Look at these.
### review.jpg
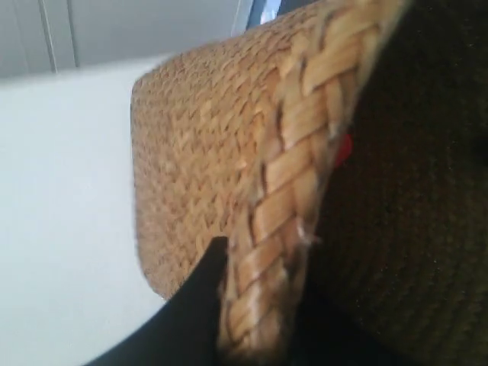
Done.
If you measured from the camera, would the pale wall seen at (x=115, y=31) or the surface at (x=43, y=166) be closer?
surface at (x=43, y=166)
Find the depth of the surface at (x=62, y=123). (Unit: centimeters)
58.3
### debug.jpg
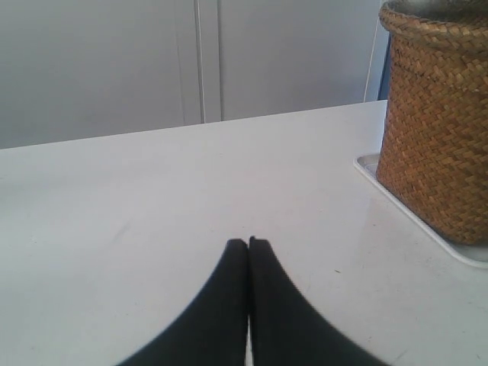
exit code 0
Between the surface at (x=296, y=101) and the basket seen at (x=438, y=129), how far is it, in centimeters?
79.9
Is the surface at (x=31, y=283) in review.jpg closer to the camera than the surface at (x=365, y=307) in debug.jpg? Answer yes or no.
no
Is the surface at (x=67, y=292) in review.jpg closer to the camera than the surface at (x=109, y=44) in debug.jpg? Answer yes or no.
yes
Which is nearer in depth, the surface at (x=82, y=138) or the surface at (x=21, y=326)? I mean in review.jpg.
surface at (x=21, y=326)
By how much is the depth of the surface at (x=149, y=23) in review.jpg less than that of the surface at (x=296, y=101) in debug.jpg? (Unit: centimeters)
22.7
